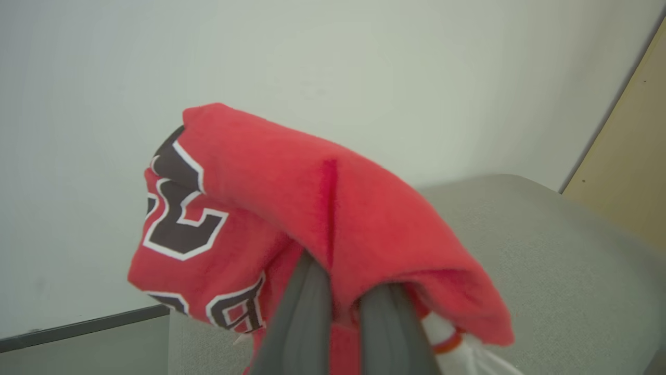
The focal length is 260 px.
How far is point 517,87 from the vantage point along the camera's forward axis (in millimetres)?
633

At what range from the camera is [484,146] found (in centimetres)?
72.3

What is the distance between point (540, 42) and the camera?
0.576 m

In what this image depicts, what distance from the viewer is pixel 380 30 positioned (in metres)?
0.448

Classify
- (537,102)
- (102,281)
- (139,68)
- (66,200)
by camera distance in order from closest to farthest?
(139,68) < (66,200) < (102,281) < (537,102)

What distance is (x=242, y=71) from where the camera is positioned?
42.0 cm

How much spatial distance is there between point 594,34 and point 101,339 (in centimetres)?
138.9

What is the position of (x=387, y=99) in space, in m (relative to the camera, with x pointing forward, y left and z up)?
(0.537, -0.110, 0.180)

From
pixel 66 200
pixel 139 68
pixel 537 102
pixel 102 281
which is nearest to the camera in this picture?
pixel 139 68

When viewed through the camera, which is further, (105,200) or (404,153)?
(404,153)

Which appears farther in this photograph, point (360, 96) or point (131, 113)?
point (360, 96)

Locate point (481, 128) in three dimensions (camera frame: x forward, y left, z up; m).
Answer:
(0.680, -0.388, 0.151)

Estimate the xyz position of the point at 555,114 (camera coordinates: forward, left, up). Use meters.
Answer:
(0.737, -0.644, 0.209)

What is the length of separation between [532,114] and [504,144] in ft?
0.338

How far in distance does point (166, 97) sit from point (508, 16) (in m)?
0.667

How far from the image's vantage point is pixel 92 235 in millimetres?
504

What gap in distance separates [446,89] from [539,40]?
0.819ft

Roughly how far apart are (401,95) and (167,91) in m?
0.433

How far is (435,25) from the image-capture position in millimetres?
474

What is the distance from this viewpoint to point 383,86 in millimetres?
515

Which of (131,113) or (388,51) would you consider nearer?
(131,113)

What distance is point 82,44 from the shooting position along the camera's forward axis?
0.332 meters

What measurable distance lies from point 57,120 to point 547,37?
0.970m
